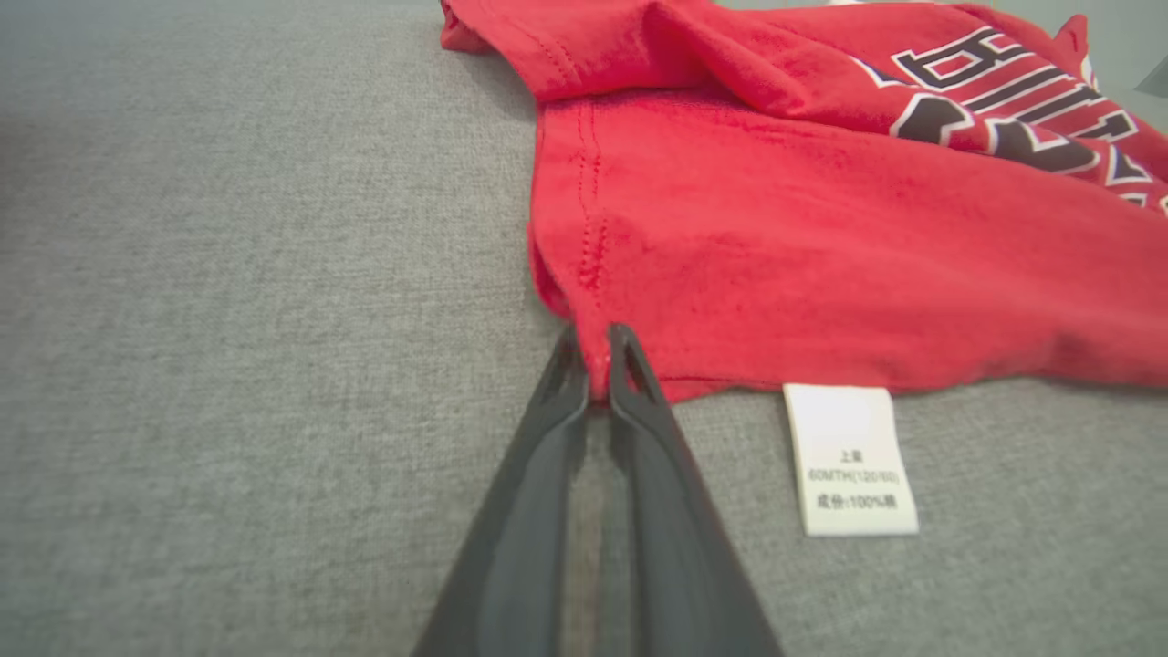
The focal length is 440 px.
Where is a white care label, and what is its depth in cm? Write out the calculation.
Location: (858, 503)
Edge pixels: (841, 387), (862, 534)
Span in pixels = √((862 - 841)² + (534 - 387)²) = 148 px
Physical span ≈ 3.3 cm
Depth = focal length × physical span / span in pixels = 440 × 3.3 / 148 = 9.8 cm
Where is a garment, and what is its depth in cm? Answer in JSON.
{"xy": [849, 190], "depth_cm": 15.1}
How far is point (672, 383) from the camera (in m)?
0.104
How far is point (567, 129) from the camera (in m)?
0.153
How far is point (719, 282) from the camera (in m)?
0.117
